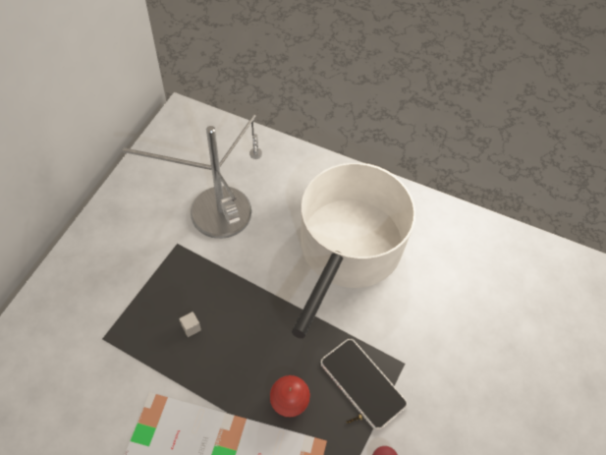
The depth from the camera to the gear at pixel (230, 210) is 106 centimeters.
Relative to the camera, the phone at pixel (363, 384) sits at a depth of 106 centimeters.
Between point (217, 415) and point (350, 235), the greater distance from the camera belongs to point (350, 235).
